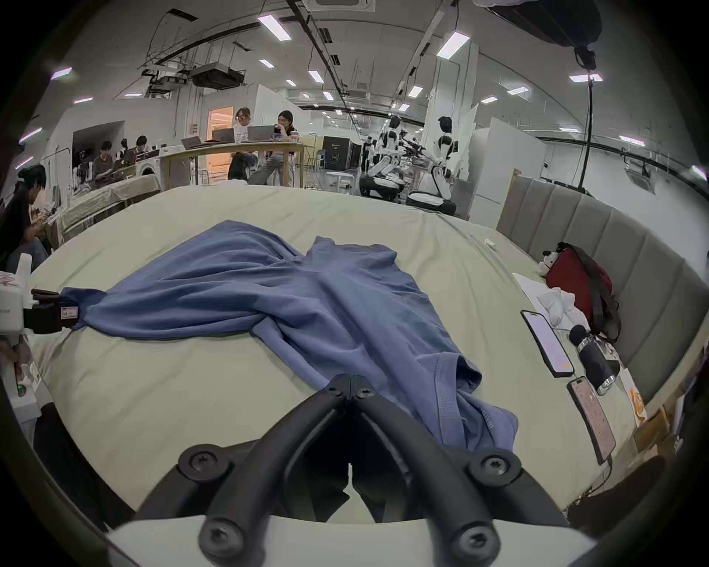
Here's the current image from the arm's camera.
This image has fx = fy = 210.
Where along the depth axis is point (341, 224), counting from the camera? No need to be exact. 57 centimeters
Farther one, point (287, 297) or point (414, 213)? point (414, 213)
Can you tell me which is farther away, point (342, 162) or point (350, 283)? point (342, 162)
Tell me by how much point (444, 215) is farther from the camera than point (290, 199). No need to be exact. 18 centimeters
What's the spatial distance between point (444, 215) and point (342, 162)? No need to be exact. 768 centimeters
